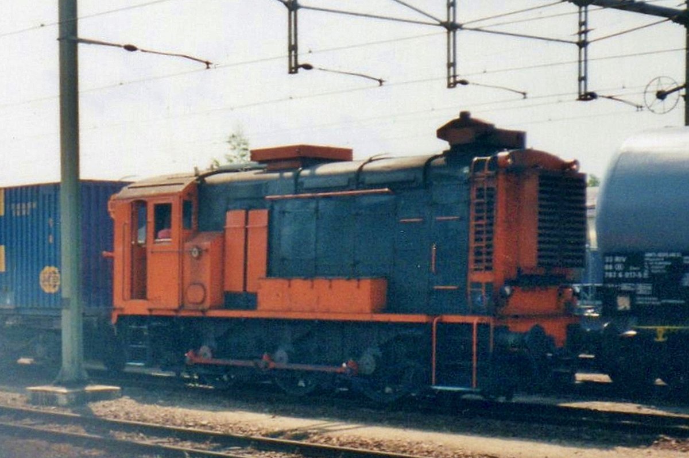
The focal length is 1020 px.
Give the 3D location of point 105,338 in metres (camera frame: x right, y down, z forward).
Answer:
(-4.75, 2.17, 20.42)

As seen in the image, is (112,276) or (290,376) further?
(112,276)

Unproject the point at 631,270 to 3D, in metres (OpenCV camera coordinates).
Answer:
(4.46, 0.65, 15.92)

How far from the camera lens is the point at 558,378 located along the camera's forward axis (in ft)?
50.2

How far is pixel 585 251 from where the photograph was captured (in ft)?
51.0

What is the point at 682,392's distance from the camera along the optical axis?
16.2m

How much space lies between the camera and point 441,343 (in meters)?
14.6

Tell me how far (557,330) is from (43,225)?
37.5 ft

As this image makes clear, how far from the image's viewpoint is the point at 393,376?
15.2 meters

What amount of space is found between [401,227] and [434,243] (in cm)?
64

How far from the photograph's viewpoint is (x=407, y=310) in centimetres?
1514

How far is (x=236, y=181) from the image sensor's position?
17.6 metres

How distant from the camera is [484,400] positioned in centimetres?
1590

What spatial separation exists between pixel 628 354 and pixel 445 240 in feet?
12.8

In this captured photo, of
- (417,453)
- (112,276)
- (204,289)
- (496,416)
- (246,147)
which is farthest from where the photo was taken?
(246,147)

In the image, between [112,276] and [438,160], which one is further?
[112,276]

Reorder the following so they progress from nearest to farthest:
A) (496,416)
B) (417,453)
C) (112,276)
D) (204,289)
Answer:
(417,453) < (496,416) < (204,289) < (112,276)

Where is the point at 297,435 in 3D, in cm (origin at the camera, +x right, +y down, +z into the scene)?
(-60, 262, 1303)

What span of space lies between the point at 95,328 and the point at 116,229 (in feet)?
7.61

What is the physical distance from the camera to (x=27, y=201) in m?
21.8

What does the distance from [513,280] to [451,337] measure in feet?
3.91

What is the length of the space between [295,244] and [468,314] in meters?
3.41

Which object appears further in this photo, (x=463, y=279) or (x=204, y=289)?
(x=204, y=289)
